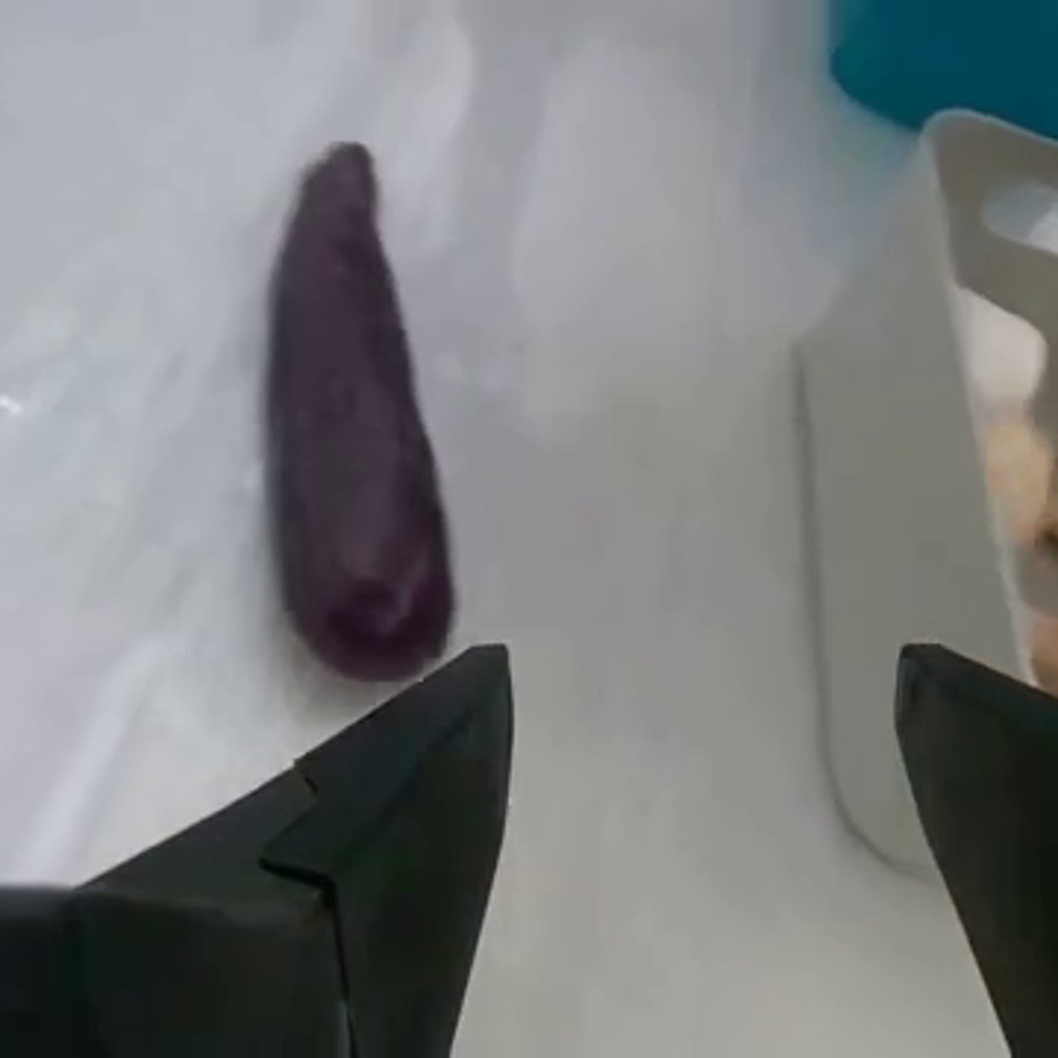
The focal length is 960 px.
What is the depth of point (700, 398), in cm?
28.6
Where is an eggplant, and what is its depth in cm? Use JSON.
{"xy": [354, 501], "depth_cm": 18.6}
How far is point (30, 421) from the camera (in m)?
0.21
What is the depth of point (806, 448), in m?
0.29
